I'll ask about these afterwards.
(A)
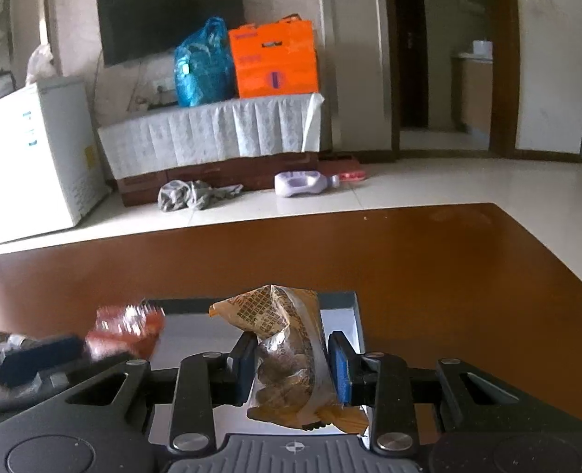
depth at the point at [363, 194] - 1.69m
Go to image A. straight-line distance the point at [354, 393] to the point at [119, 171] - 1.96m
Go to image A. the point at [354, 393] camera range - 0.09m
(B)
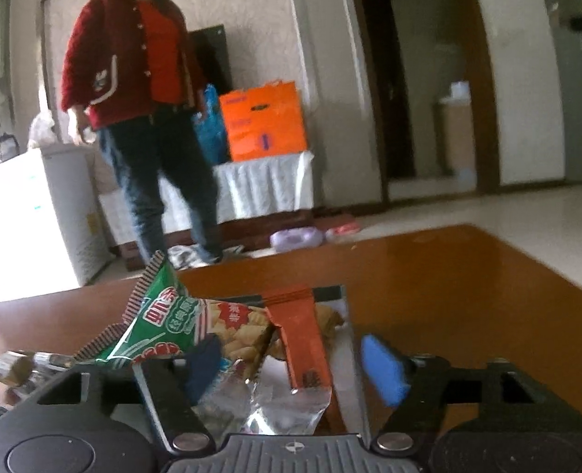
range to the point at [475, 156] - 2.44m
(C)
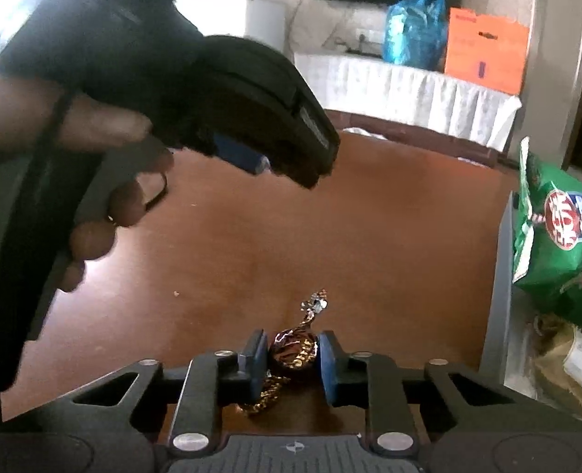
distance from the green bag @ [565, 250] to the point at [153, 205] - 0.32m
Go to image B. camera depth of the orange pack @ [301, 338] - 0.20m
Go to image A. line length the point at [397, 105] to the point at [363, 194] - 0.78m
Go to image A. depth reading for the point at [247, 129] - 1.67m
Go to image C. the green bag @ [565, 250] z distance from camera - 0.15m
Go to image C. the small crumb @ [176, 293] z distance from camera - 0.21m
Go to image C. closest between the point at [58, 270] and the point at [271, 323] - the point at [58, 270]
